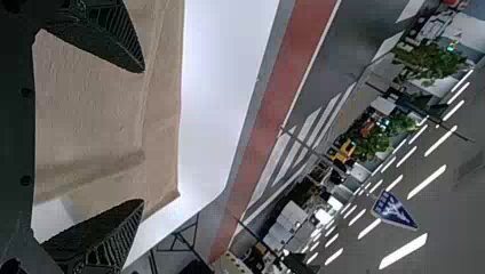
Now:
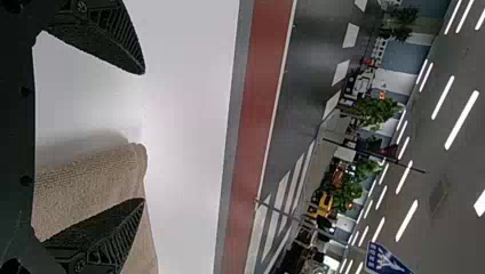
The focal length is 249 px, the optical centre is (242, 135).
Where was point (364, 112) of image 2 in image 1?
[422, 62]
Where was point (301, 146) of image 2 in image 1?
[339, 85]
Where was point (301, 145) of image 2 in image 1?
[340, 84]
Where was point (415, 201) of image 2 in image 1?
[443, 167]
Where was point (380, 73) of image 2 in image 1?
[459, 19]
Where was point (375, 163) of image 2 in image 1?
[412, 122]
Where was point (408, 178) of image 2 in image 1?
[445, 143]
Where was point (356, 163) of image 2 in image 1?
[391, 118]
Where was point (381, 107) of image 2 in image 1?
[445, 61]
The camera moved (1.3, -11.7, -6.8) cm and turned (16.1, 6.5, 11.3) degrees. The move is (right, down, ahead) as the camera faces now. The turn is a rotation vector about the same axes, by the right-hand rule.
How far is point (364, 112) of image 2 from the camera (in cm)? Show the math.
In image 1: (422, 62)
Lens distortion: small
Without the rotation = (422, 62) rotated by (-16.1, -6.5, -11.3) degrees = (365, 109)
Parallax in y = 109 − 112 = -3 px, too small to triangulate
Depth ≈ 829.8 cm
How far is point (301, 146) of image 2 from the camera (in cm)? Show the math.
In image 1: (339, 85)
Lens distortion: small
Without the rotation = (339, 85) rotated by (-16.1, -6.5, -11.3) degrees = (302, 142)
Parallax in y = 142 − 146 = -4 px, too small to triangulate
Depth ≈ 551.8 cm
